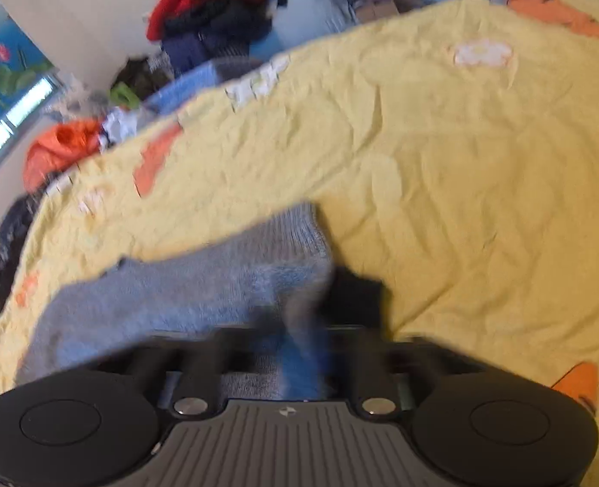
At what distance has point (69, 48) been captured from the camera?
168.9 centimetres

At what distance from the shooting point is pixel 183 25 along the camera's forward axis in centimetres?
112.4

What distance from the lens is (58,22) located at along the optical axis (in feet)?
5.040

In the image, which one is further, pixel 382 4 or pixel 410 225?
pixel 382 4

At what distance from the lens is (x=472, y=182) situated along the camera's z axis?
16.0cm

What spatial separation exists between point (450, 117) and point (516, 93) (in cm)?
5.9

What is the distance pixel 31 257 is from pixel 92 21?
242.3 cm

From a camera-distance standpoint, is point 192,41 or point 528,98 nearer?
point 528,98

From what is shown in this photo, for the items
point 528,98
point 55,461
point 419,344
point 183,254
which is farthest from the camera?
point 183,254

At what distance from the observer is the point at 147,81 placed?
1.959 m

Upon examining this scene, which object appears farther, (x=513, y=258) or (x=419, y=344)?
(x=513, y=258)

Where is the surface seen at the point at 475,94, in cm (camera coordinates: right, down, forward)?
(13.2, -11.0, 19.3)

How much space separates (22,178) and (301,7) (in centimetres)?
137.6

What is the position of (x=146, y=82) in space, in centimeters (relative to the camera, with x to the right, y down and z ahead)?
(-112.5, -119.6, 195.6)

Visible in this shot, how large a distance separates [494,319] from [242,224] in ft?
0.608

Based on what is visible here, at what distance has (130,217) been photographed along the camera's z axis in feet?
1.193

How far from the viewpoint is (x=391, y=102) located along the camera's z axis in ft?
0.766

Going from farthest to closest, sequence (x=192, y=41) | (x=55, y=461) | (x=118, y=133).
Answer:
(x=192, y=41) > (x=118, y=133) > (x=55, y=461)

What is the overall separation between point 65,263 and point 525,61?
62.6 centimetres

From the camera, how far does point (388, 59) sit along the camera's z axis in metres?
0.272

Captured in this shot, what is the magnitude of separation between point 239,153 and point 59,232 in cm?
45.8

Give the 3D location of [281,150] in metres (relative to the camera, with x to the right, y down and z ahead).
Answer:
(-0.016, -0.082, 0.274)

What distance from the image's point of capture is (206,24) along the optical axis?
3.664ft
